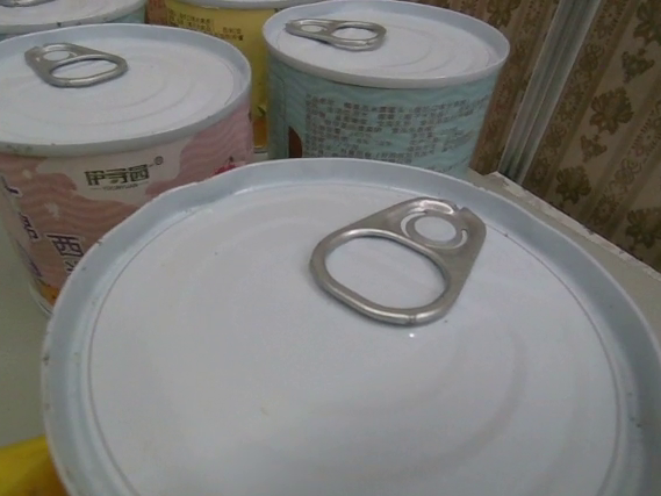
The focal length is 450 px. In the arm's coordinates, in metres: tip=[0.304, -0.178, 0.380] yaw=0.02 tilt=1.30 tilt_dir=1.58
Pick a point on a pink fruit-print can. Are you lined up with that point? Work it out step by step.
Pink fruit-print can: pixel (78, 122)
Spot straight below the gripper: (301, 445)
Gap right in the picture ≈ -0.049 m
Gap up in the picture ≈ 0.048 m
Picture right, in the arm's axes = (cos(yaw), sin(yaw)) = (cos(0.02), sin(0.02)) = (1.000, 0.020)
Picture up, in the arm's axes = (-sin(yaw), cos(yaw)) = (-0.020, 1.000)
Move = gap right × picture right + gap up × picture up = -0.049 × (1.000, 0.020) + 0.048 × (-0.020, 1.000) = (-0.050, 0.047) m
Goal = tip + move = (0.304, -0.178) + (-0.050, 0.047) = (0.254, -0.131) m
Length of the move = √((-0.050)² + 0.047²) = 0.069 m
Lined up (within 0.02 m)? 0.069 ≥ 0.02, so no
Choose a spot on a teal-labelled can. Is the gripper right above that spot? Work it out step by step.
Teal-labelled can: pixel (403, 95)
Spot straight below the gripper: (301, 445)
Gap right in the picture ≈ 0.026 m
Gap up in the picture ≈ 0.071 m
Picture right, in the arm's axes = (cos(yaw), sin(yaw)) = (cos(0.02), sin(0.02)) = (1.000, 0.020)
Picture up, in the arm's axes = (-sin(yaw), cos(yaw)) = (-0.020, 1.000)
Move = gap right × picture right + gap up × picture up = 0.026 × (1.000, 0.020) + 0.071 × (-0.020, 1.000) = (0.025, 0.072) m
Goal = tip + move = (0.304, -0.178) + (0.025, 0.072) = (0.329, -0.106) m
Length of the move = √(0.025² + 0.072²) = 0.076 m
Lined up (within 0.02 m)? 0.076 ≥ 0.02, so no
